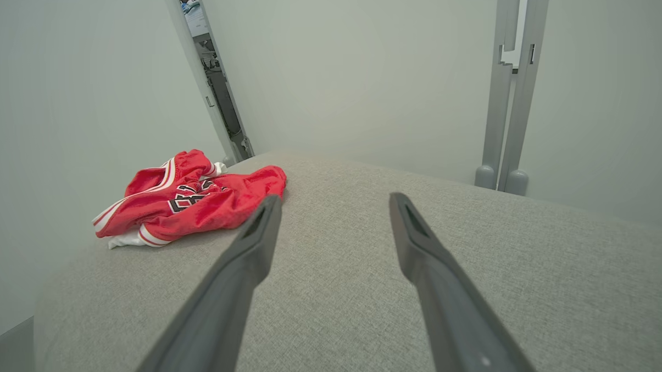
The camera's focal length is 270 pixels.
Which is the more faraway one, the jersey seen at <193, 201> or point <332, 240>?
From the camera's viewpoint, the farther of the jersey seen at <193, 201> and point <332, 240> is the jersey seen at <193, 201>.
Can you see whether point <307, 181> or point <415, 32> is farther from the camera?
Between point <415, 32> and point <307, 181>, the one that lies farther from the camera is point <415, 32>.
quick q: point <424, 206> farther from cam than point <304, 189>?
No
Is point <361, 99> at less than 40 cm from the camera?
No
